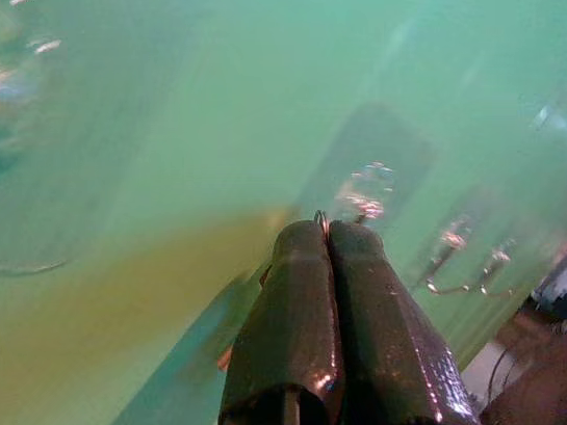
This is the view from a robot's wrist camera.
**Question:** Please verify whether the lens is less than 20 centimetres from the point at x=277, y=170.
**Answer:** Yep

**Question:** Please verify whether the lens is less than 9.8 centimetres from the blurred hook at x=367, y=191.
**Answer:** Nope

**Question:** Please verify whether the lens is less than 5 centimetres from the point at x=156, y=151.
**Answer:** Nope

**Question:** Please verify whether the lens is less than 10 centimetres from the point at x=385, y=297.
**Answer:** Yep

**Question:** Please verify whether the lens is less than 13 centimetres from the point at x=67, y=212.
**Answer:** Yep

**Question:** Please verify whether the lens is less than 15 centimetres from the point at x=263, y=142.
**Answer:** Yep

